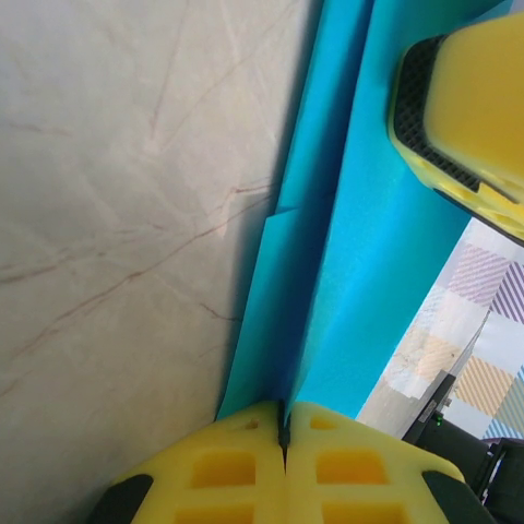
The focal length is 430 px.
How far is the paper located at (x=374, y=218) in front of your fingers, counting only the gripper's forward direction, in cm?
1.2 centimeters

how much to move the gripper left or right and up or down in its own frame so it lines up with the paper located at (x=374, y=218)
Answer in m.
0.018 meters right / 0.043 meters up

